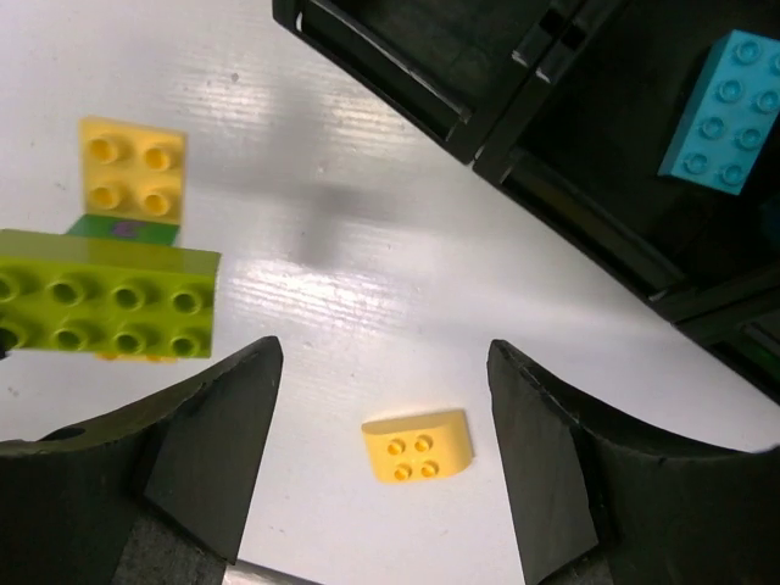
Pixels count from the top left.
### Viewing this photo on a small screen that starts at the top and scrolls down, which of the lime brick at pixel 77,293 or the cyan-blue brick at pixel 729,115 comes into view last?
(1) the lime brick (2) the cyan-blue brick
(1) the lime brick

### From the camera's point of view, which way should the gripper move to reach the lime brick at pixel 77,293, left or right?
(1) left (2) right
(1) left

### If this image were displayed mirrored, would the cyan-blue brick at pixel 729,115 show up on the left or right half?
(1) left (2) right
(1) left

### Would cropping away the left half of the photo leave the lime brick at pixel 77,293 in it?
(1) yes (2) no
(2) no

